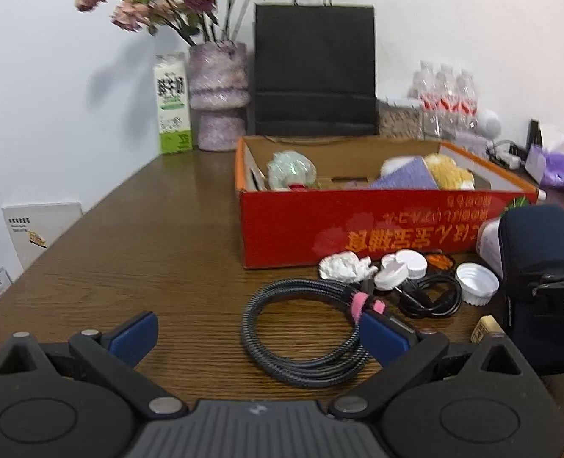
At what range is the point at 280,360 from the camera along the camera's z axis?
0.177 metres

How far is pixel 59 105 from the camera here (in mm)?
715

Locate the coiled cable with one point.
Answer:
(304, 333)

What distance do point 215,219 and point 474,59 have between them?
0.802 meters

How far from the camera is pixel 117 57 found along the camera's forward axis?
66.8 cm

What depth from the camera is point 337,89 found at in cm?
61.3

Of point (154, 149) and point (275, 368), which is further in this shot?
point (154, 149)

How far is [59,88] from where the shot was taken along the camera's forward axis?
69.2 centimetres

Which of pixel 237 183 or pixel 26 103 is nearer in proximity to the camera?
pixel 237 183

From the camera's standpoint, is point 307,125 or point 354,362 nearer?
point 354,362

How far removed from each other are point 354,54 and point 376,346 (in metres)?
0.623

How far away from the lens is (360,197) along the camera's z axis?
0.246 metres

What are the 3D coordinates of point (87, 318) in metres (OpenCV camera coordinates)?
(-0.155, 0.072, 0.212)

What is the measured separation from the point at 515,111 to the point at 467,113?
226 mm

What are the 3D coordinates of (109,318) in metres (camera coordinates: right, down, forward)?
(-0.134, 0.070, 0.213)

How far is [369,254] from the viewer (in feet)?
0.904

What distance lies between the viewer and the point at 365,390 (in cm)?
6.5

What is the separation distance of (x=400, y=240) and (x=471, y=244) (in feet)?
0.303
